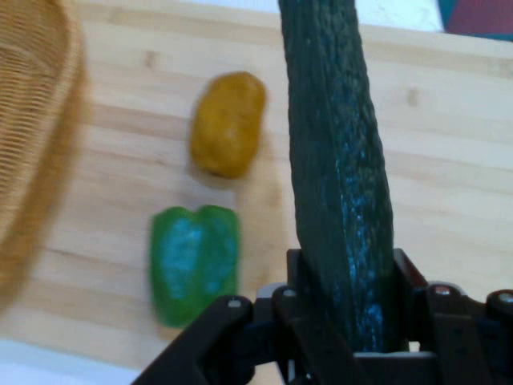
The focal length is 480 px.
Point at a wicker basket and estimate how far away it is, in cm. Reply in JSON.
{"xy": [33, 121], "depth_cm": 43.7}
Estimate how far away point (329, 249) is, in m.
0.153
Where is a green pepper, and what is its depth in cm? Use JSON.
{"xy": [194, 260], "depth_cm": 32.0}
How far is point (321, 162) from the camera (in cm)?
16.0
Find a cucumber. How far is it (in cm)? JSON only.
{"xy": [341, 169], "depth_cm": 15.7}
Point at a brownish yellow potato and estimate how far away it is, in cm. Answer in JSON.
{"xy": [227, 123], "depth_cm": 37.3}
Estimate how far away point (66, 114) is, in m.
0.369
